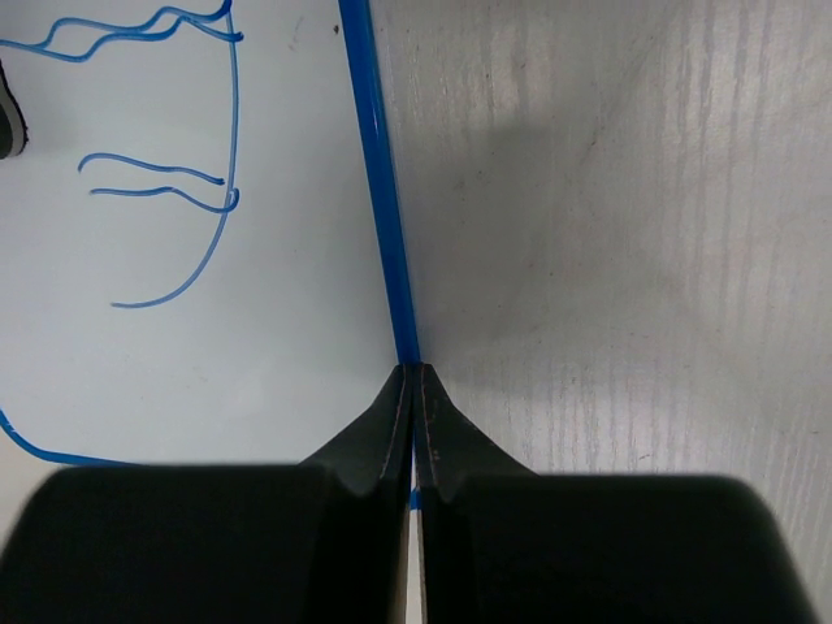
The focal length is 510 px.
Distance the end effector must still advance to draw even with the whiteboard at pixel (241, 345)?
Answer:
0.019 m.
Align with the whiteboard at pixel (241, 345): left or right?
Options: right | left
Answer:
left
